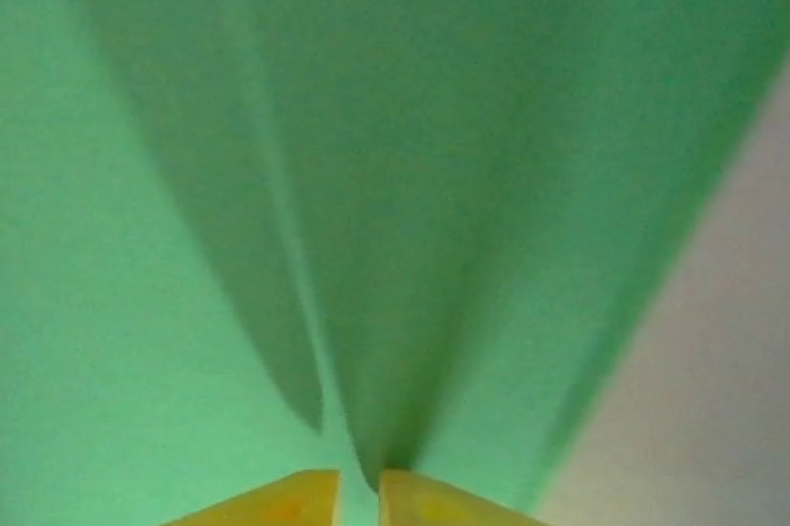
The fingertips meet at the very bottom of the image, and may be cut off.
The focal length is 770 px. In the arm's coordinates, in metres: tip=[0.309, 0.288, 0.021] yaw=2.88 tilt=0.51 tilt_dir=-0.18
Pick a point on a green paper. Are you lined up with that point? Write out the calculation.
Green paper: pixel (338, 88)
Where the gripper would land: (382, 473)
Offset right in the image ≈ -0.005 m
Offset up in the image ≈ 0.051 m
Image right, in the arm's axes = (cos(yaw), sin(yaw)) = (cos(2.88), sin(2.88)) = (-0.966, 0.259)
Image up, in the arm's axes = (-sin(yaw), cos(yaw)) = (-0.259, -0.966)
Move = offset right × image right + offset up × image up = -0.005 × (-0.966, 0.259) + 0.051 × (-0.259, -0.966) = (-0.008, -0.051) m
Goal = tip + move = (0.309, 0.288) + (-0.008, -0.051) = (0.301, 0.237) m
Length of the move = √((-0.008)² + (-0.051)²) = 0.052 m
Lined up (within 0.02 m)? 0.052 ≥ 0.02, so no
